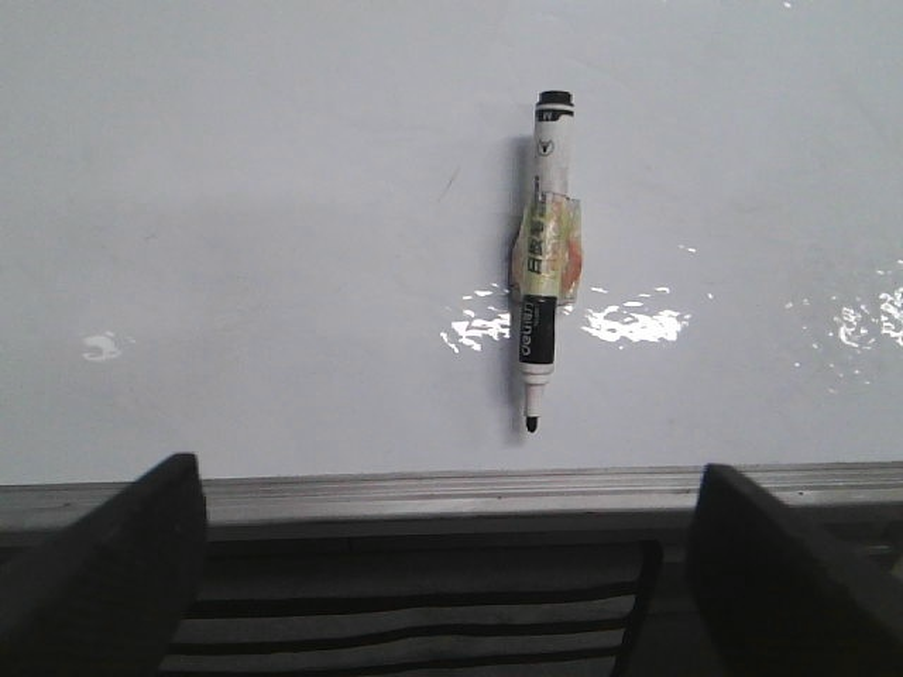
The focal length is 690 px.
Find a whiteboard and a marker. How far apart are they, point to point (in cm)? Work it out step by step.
Whiteboard: at (261, 196), depth ≈ 29.0 cm
Marker: at (550, 229), depth ≈ 27.0 cm
Difference in the image plane ≈ 11.9 cm
Depth difference = 29.0 − 27.0 = 2.0 cm
Distance = √(difference in the image plane² + depth difference²) = √(11.9² + 2.0²) = 12.1 cm
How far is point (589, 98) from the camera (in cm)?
29.9
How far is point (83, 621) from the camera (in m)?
0.08
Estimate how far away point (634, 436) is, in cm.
30.6
